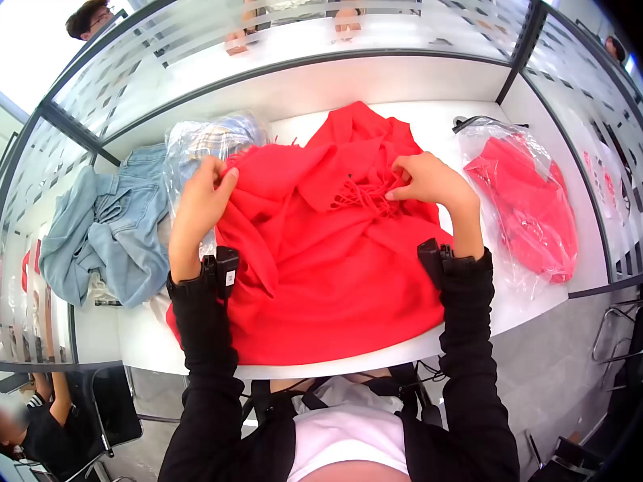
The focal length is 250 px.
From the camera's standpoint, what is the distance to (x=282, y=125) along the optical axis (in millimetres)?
468

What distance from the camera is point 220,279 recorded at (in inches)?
11.32

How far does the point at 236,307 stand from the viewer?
1.146 feet

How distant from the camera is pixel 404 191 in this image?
0.30 meters

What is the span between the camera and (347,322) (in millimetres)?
352

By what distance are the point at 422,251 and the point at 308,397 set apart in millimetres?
348

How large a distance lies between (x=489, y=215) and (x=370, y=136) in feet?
0.84

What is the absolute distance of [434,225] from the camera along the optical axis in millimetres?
361

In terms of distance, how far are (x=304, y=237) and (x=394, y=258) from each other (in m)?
0.14

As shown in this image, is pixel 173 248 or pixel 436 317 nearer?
pixel 173 248

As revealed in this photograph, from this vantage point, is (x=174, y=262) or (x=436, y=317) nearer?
(x=174, y=262)

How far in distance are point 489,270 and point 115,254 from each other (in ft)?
1.79

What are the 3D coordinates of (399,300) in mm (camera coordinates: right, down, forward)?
(117, 89, 350)

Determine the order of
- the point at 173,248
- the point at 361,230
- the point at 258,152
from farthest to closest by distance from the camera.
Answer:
the point at 361,230 > the point at 258,152 > the point at 173,248

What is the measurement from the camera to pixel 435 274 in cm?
31.1

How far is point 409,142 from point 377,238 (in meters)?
0.21

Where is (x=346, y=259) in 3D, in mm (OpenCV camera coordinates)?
(37, 27, 357)

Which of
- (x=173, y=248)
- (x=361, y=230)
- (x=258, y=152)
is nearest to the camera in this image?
(x=173, y=248)

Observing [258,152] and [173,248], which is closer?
[173,248]

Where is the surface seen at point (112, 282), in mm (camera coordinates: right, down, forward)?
(-343, 71, 296)

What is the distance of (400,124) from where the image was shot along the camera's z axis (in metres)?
0.43

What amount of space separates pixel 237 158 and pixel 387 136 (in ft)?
0.84

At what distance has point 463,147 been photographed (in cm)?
41.0
